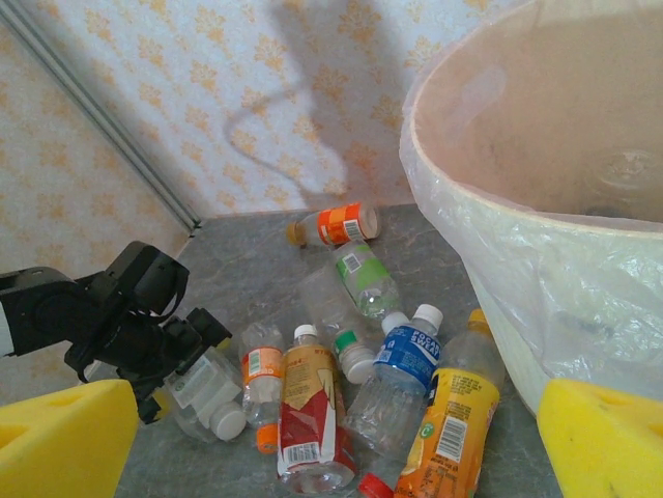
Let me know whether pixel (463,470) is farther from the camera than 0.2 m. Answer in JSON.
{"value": true}

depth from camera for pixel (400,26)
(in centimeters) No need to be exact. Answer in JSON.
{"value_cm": 48}

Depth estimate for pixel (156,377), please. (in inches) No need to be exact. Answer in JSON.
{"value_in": 18}

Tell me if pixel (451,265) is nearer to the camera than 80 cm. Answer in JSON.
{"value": true}

